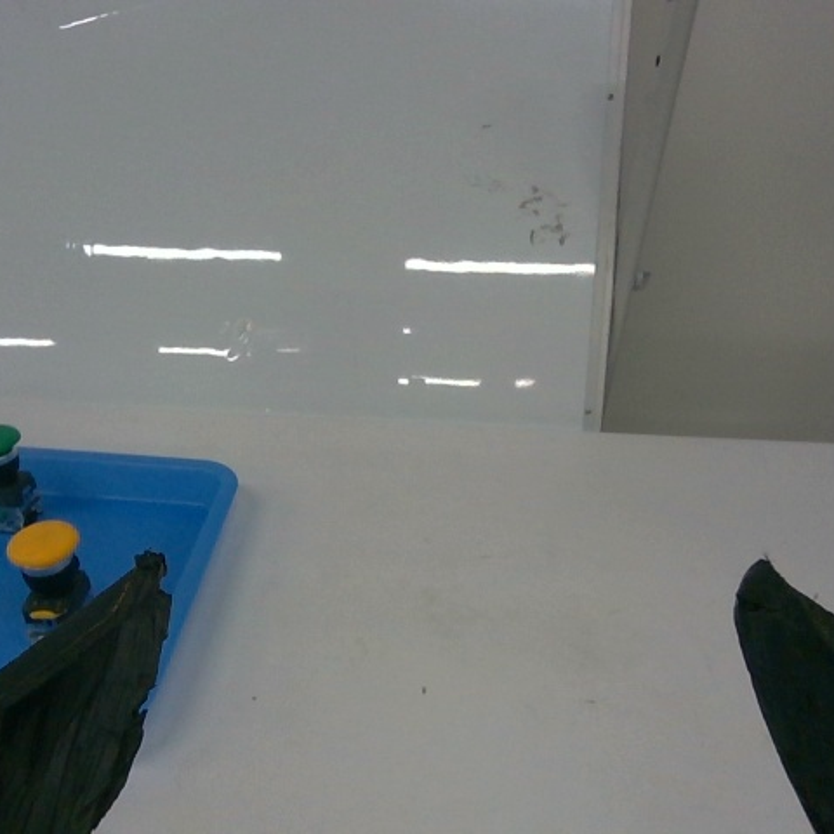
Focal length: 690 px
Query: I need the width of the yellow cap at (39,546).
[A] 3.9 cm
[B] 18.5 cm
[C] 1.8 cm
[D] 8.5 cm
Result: A
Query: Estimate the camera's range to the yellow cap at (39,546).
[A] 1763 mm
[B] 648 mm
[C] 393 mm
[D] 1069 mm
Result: C
